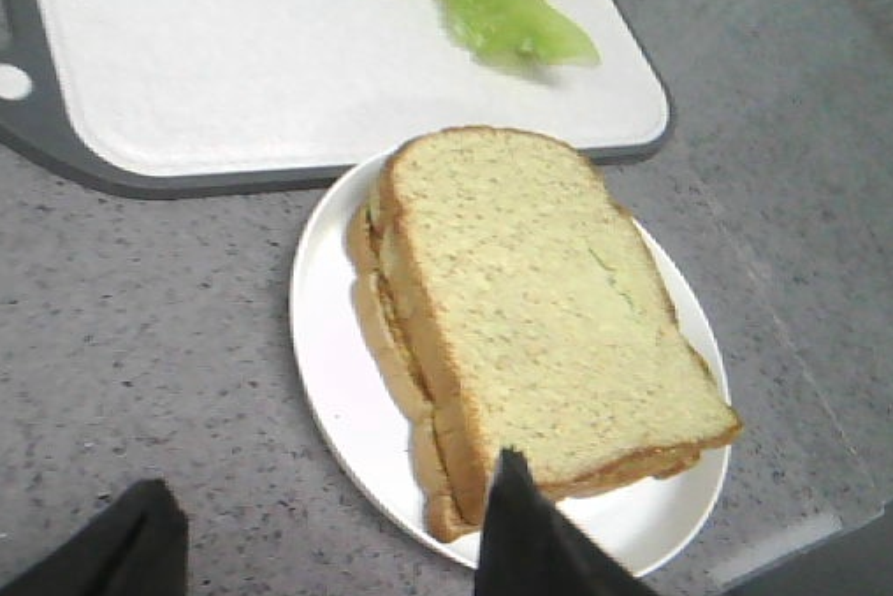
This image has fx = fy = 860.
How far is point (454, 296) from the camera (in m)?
0.284
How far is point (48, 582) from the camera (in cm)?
8.8
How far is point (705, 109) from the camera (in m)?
0.468
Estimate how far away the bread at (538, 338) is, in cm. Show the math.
True span ≈ 14.1 cm
Opposite edges: (467, 127), (591, 493)
Span in the image = √((591 − 467)² + (493 − 127)²) = 386 px
Distance from the camera = focal length × true span ÷ span in the image = 860 × 14.1 ÷ 386 = 31.4 cm
